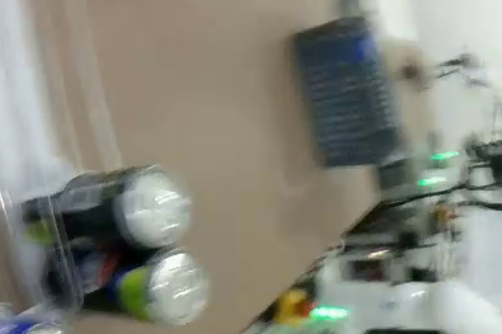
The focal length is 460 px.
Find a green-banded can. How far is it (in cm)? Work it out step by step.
Location: (132, 207)
Opposite edges: (106, 173), (106, 243)
Apparent size = 243 - 173 = 70 px
Actual size ~ 4.8 cm
Depth = focal length * actual size / apparent size = 460 * 4.8 / 70 = 31.5 cm
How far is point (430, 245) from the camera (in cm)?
282.2
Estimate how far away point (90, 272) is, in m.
0.332
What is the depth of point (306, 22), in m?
0.936
